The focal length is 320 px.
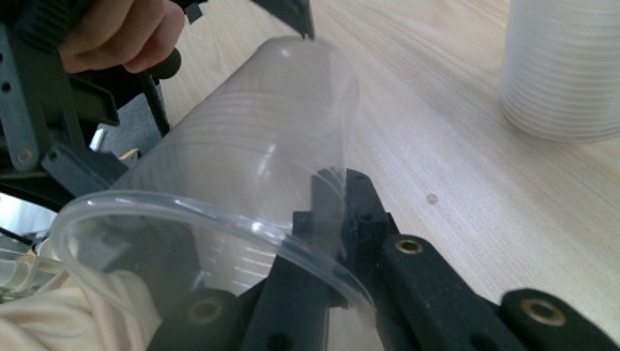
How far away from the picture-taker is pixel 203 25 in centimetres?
39.3

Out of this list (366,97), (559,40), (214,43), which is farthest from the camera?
(214,43)

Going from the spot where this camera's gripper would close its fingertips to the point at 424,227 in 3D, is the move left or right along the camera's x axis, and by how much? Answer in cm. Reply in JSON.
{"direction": "right", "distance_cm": 5.5}

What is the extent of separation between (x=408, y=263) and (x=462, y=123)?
159mm

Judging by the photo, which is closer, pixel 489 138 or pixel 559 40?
pixel 559 40

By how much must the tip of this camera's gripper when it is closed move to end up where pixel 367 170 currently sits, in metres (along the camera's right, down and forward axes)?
(0.029, -0.010, 0.093)

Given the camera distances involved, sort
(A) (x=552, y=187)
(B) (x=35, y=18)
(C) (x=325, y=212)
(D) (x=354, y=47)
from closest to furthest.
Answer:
(C) (x=325, y=212) → (B) (x=35, y=18) → (A) (x=552, y=187) → (D) (x=354, y=47)

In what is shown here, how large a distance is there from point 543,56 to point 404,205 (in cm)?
9.7

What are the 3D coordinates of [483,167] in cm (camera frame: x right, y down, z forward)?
(9.8, -0.4, 17.8)

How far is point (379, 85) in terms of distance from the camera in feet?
0.775

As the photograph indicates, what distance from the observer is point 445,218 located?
0.172 metres

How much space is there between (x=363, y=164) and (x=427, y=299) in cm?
15.8

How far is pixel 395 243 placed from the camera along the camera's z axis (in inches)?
2.86

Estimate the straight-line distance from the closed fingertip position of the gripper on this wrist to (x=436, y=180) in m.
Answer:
0.097

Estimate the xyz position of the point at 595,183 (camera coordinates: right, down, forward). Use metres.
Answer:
(0.139, 0.004, 0.153)

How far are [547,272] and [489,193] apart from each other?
0.147 ft

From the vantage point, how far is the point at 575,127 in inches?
6.29

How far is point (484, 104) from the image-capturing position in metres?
0.196

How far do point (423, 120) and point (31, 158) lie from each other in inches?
7.73

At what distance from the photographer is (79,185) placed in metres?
0.084

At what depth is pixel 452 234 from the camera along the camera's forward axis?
16.7 centimetres

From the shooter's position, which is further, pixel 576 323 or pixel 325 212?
pixel 325 212

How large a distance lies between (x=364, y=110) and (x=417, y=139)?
1.85 inches

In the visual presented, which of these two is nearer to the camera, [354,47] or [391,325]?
[391,325]

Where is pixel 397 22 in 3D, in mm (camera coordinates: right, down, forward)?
(72, -126, 261)

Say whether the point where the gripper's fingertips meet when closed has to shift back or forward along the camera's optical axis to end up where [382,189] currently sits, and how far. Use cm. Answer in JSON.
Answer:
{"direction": "forward", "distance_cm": 8.3}

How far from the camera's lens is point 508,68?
0.546 feet
